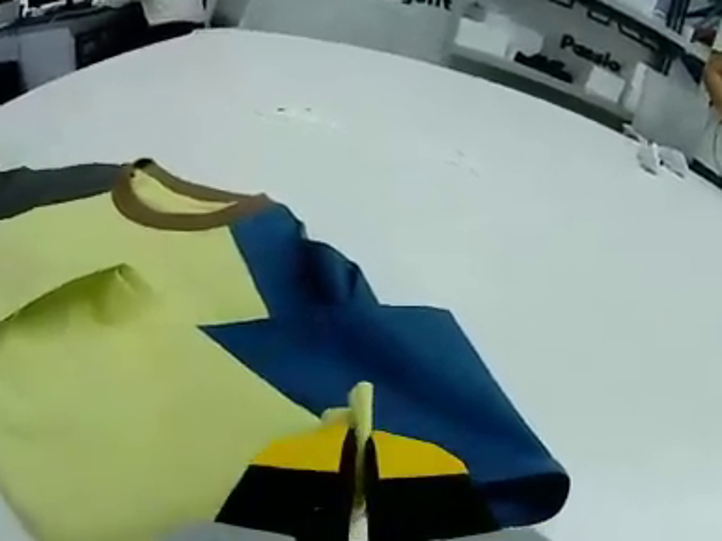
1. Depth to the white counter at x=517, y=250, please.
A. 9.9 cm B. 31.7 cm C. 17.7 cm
B
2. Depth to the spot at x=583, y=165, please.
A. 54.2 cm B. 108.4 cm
A
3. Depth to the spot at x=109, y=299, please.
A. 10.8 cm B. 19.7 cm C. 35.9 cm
B
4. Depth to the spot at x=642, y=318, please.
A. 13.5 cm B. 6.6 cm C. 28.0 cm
C
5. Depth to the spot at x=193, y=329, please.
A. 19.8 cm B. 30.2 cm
A
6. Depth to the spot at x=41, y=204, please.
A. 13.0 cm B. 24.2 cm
B
